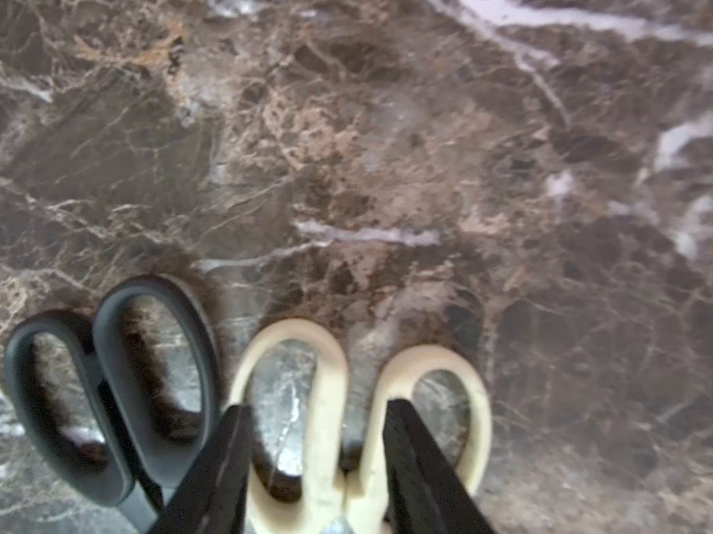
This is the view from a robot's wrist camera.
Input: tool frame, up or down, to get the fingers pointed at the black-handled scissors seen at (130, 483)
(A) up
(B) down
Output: B
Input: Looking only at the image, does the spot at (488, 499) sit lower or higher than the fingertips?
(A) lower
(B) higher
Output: A
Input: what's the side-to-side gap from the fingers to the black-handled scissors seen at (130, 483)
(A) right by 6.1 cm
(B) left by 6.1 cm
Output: B
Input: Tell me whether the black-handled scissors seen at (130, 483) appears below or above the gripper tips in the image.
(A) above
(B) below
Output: B
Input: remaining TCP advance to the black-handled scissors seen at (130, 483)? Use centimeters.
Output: 1.0 cm
